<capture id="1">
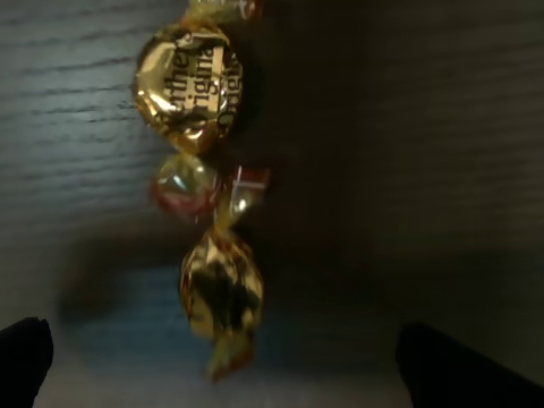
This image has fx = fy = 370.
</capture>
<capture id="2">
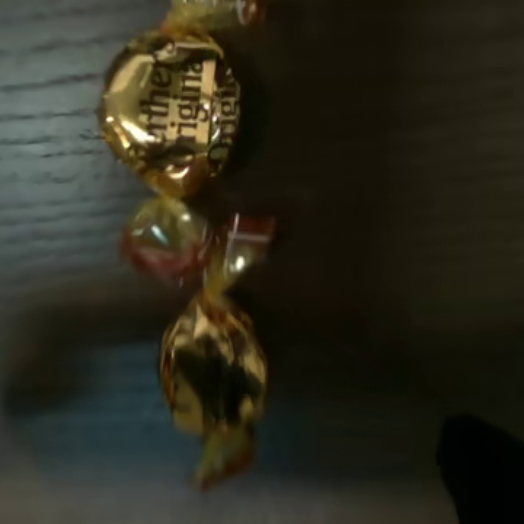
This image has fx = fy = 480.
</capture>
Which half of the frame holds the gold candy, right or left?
left
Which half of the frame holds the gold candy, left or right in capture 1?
left
